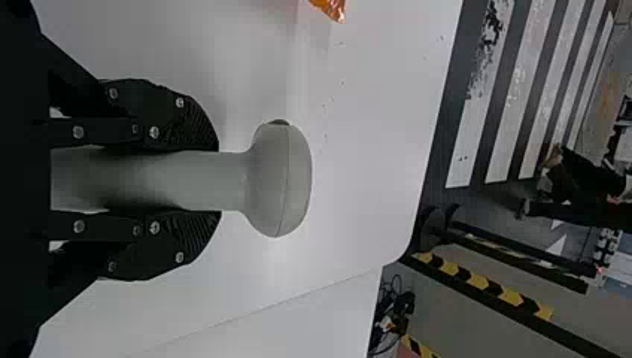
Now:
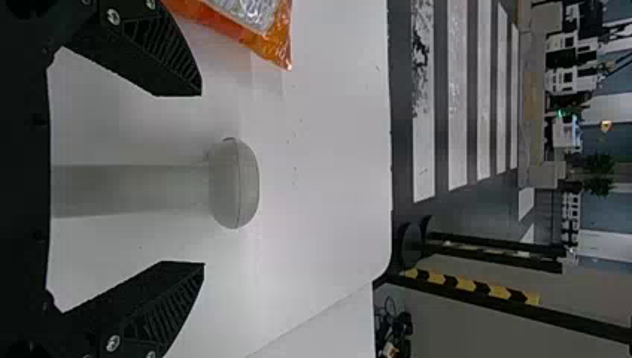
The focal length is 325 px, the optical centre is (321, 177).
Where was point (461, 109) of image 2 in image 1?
[521, 100]
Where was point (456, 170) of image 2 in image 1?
[499, 164]
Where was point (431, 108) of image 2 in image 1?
[488, 92]
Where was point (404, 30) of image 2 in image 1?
[480, 0]
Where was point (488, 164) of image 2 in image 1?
[534, 164]
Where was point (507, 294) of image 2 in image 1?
[519, 301]
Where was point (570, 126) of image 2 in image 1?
out of view
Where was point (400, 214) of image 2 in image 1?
[428, 196]
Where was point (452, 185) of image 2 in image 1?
[490, 179]
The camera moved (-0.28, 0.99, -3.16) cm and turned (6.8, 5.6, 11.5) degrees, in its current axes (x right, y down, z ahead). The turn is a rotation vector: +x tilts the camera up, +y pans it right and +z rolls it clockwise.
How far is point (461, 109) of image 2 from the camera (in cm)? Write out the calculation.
Match in image 1: (521, 100)
Lens distortion: small
With the camera's turn undone = (521, 100) rotated by (-6.8, -5.6, -11.5) degrees = (461, 110)
Shift in y = 110 - 109 = 1 px, too small to triangulate
Estimated depth ≈ 313.9 cm
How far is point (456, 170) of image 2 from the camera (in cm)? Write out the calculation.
Match in image 1: (499, 164)
Lens distortion: small
With the camera's turn undone = (499, 164) rotated by (-6.8, -5.6, -11.5) degrees = (457, 172)
Shift in y = 172 - 170 = 2 px, too small to triangulate
Estimated depth ≈ 309.3 cm
